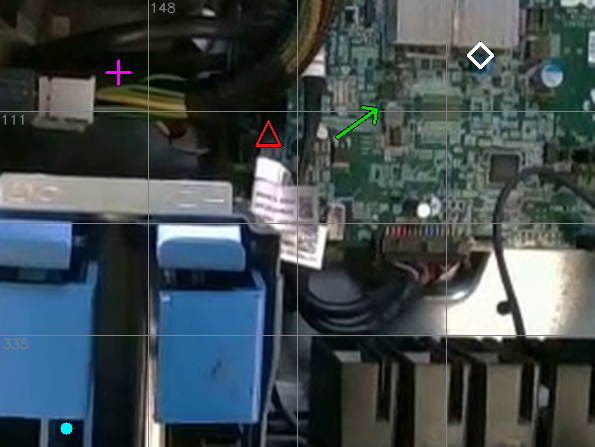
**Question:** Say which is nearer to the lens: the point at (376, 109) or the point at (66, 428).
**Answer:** point at (66, 428)

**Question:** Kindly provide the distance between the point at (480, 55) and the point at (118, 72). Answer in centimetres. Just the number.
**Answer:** 14.4

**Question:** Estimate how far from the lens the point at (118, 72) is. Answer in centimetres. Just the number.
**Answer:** 22.1

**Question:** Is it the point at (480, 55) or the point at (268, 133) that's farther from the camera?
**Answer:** point at (480, 55)

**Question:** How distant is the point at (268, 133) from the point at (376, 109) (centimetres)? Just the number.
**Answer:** 6.8

